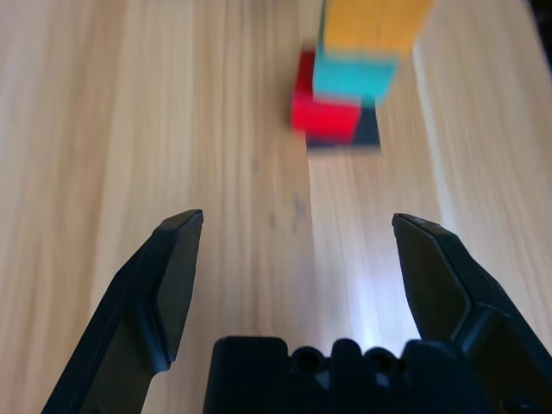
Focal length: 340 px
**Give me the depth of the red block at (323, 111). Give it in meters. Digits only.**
0.208

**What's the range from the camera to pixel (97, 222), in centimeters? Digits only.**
21.6

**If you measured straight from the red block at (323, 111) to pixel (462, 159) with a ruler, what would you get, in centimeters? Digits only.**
9.4

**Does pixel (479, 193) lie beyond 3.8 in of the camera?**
Yes.

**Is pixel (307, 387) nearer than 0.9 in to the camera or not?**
No.

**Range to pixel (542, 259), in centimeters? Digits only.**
19.4

